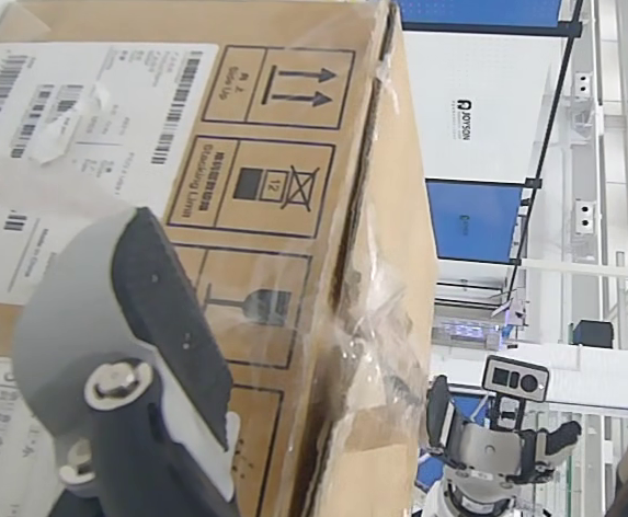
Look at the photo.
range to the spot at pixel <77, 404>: 3.4 in
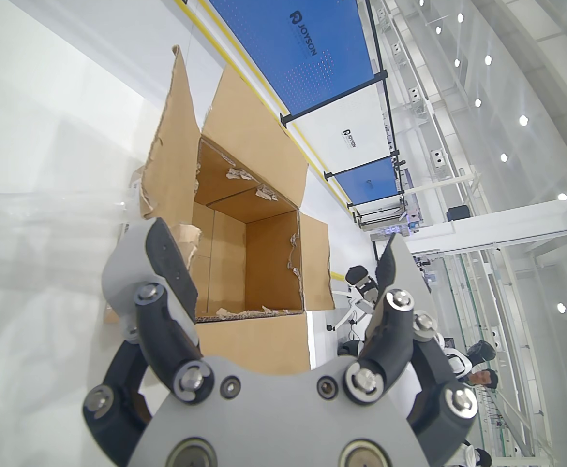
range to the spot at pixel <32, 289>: 9.5 in
